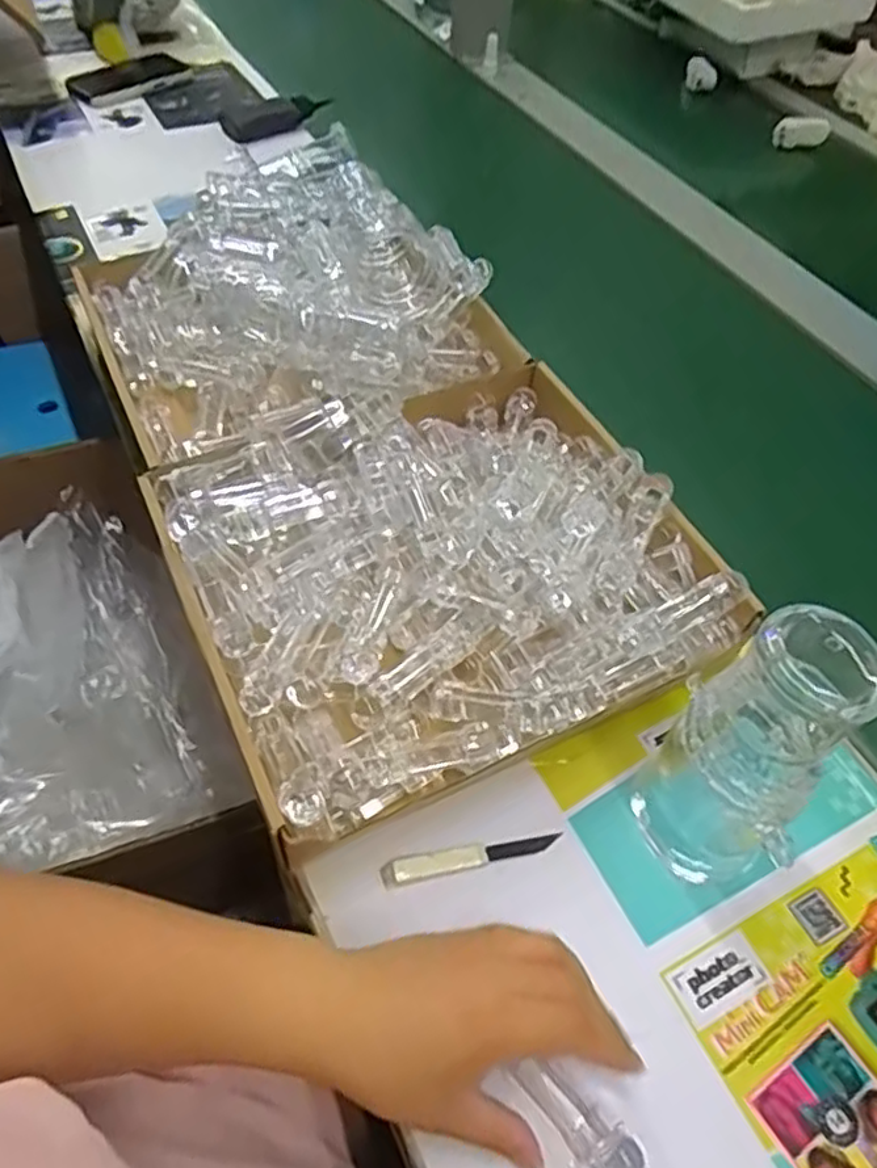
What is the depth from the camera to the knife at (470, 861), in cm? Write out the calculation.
Opposite edges: (381, 876), (561, 833)
Real span parallel to the image plane ~ 10.2 cm
Span in pixels = sqrt((561 - 381)**2 + (876 - 833)**2) = 185 px
Focal length ~ 770 px
Distance from the camera = focal length * real span / span in pixels = 770 * 10.2 / 185 = 42.5 cm
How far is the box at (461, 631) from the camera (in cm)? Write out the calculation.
Opposite edges: (212, 675), (671, 492)
Real span parallel to the image plane ~ 32.1 cm
Span in pixels = sqrt((671 - 212)**2 + (675 - 492)**2) = 494 px
Distance from the camera = focal length * real span / span in pixels = 770 * 32.1 / 494 = 50.0 cm
